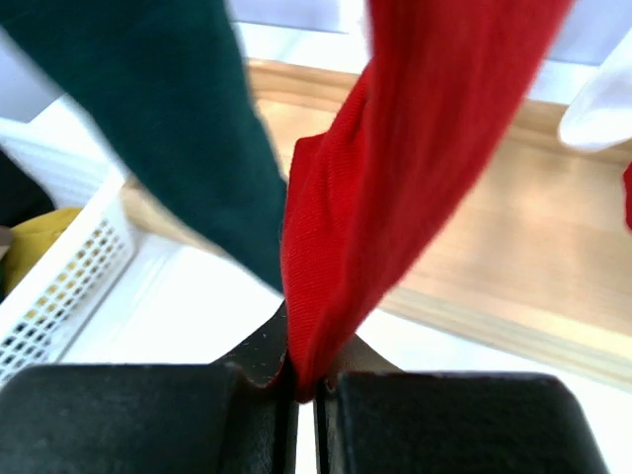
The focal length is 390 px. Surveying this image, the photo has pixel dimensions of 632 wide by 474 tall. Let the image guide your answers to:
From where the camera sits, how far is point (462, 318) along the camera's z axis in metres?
0.273

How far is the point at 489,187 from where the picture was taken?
0.372 metres

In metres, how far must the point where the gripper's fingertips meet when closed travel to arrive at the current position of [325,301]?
0.058

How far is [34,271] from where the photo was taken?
0.819 ft

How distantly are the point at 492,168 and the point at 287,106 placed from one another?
0.814ft

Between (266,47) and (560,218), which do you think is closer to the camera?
(560,218)

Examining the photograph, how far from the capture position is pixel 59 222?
342 mm

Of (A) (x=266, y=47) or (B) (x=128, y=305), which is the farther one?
(A) (x=266, y=47)

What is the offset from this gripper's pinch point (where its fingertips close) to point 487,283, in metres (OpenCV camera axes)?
(0.145, 0.016, 0.168)

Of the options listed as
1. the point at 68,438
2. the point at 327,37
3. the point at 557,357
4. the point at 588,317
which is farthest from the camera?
the point at 327,37

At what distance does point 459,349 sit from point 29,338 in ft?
1.032

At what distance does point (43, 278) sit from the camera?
250 millimetres

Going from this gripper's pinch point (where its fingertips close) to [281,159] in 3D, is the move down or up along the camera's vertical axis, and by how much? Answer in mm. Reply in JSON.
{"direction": "up", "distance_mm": 108}

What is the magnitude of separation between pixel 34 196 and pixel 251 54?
0.349 metres

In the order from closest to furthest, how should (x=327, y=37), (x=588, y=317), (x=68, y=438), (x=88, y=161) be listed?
(x=68, y=438) → (x=588, y=317) → (x=88, y=161) → (x=327, y=37)

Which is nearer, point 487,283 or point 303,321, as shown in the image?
point 303,321

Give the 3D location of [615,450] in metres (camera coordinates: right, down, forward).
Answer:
(0.192, 0.135, 0.246)

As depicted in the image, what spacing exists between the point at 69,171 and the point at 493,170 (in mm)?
399

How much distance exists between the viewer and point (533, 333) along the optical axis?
252mm

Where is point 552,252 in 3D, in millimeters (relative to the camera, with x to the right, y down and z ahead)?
(201, 10, 327)

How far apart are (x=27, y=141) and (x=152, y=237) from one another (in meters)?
0.135

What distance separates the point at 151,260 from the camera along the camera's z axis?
37.4 cm

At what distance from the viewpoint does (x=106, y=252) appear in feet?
1.060

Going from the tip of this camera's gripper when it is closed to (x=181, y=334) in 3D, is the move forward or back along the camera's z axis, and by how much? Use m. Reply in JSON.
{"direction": "forward", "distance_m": 0.178}

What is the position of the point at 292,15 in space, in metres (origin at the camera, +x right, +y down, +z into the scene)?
(-0.036, -0.350, 0.597)

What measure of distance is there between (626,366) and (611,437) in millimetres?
51

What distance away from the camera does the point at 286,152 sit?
42.9cm
